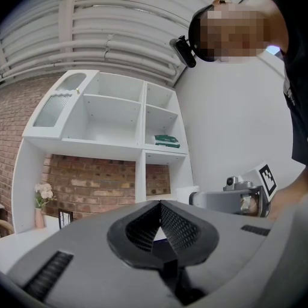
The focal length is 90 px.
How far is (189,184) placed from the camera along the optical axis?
1.673ft

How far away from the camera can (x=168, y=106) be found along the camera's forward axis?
0.842 meters

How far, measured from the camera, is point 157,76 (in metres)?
1.119

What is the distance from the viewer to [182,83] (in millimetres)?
1239

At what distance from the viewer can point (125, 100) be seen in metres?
0.538

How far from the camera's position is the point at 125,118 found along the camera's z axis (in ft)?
2.261

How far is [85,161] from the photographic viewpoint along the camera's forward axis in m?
0.613

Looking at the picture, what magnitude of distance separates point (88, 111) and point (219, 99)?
1.140 m

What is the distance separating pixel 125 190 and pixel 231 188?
2.176 ft

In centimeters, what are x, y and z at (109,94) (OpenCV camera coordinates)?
(-44.5, -57.8, 75.6)

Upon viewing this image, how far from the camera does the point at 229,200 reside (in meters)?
0.093

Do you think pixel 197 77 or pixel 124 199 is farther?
pixel 197 77

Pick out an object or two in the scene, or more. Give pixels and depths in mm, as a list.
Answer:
- brick wall [98, 180]: 609 mm

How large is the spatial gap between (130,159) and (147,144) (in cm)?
21.0

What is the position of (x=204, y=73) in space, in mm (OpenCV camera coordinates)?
(612, -1012, 817)

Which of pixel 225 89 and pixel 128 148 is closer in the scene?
pixel 128 148

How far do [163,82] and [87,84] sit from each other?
1.365m

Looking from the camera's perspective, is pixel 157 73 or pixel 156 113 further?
pixel 157 73
